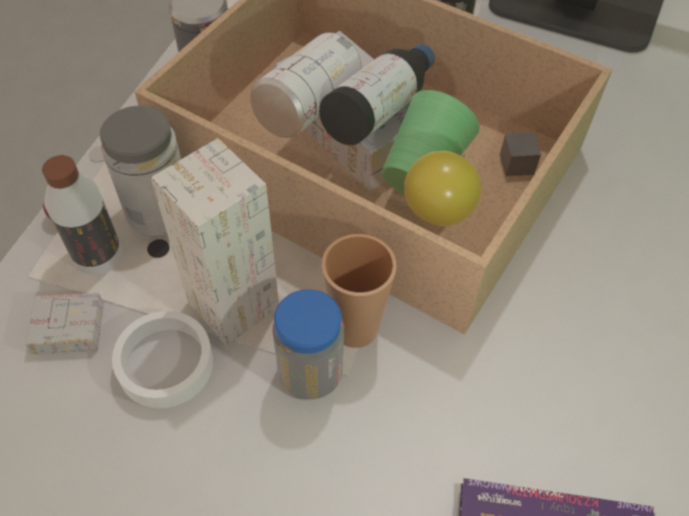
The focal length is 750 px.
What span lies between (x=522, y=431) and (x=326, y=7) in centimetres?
57.2

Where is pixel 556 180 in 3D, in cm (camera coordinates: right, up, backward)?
(23.0, 8.5, -82.2)

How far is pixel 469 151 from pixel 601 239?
181 millimetres

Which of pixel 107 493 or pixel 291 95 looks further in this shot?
pixel 291 95

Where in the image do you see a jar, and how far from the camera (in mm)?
[309,343], 621 mm

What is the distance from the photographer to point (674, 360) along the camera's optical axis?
73.9 cm

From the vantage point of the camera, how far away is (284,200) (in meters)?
0.758

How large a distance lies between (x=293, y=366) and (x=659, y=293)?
0.398m

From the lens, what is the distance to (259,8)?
34.86 inches

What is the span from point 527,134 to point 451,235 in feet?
0.504

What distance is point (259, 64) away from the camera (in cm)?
94.4

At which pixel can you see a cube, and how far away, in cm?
[519, 154], 83.8 cm

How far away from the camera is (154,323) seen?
28.84 inches

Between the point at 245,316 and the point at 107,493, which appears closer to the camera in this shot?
the point at 107,493

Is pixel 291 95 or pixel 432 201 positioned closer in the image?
pixel 432 201

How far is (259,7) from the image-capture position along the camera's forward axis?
0.885 metres

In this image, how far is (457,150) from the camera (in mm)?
757

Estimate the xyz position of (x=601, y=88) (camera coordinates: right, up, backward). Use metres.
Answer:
(0.267, 0.176, -0.786)

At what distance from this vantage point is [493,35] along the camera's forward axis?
839 mm
